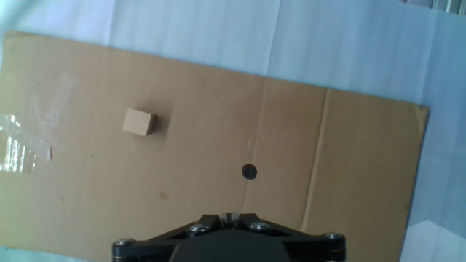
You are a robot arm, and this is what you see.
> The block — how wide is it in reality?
3.5 cm
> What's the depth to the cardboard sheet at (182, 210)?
45.1 cm
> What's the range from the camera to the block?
42.7 cm
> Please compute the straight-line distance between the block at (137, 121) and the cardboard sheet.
13.6 cm
